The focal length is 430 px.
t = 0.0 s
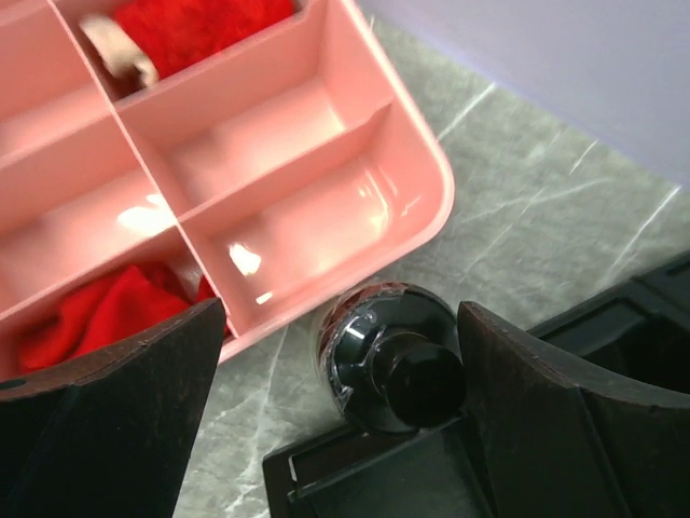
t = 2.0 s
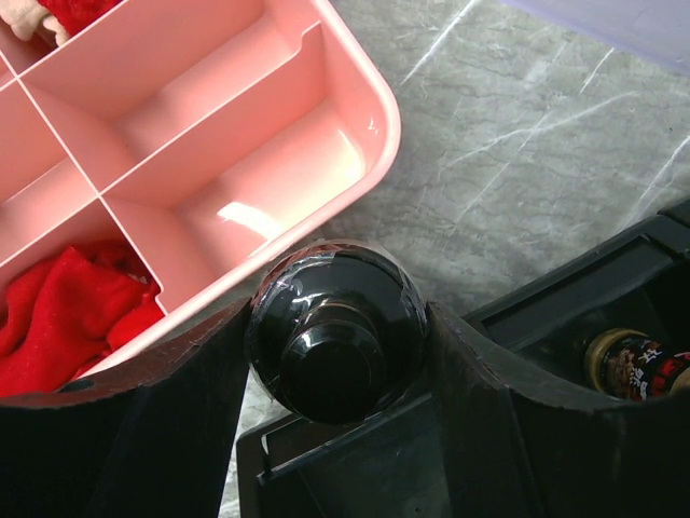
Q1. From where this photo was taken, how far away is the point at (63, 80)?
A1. It's 18.4 cm away.

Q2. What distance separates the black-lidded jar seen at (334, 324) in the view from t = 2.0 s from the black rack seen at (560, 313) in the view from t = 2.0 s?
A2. Just about 13.8 cm.

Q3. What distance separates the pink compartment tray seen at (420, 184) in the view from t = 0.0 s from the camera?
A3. 20.9 cm, roughly.

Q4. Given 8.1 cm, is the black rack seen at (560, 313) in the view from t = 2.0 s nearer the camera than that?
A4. no

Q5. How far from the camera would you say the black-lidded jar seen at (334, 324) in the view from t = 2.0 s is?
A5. I'd estimate 10.5 cm.

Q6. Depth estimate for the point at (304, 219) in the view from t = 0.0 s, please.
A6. Around 26.2 cm.

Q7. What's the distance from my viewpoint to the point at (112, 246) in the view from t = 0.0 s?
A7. The camera is 24.7 cm from the point at (112, 246) in the view from t = 0.0 s.

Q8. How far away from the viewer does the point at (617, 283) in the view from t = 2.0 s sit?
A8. About 19.7 cm.

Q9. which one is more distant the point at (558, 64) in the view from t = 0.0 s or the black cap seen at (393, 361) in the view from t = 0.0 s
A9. The point at (558, 64) in the view from t = 0.0 s is further.

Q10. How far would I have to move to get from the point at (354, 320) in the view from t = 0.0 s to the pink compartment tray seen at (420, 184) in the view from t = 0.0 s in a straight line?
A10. approx 8.7 cm

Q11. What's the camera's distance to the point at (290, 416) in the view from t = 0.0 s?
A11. Approximately 25.6 cm.

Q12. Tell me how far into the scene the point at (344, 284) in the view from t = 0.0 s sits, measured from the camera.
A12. The point at (344, 284) in the view from t = 0.0 s sits about 17.9 cm away.

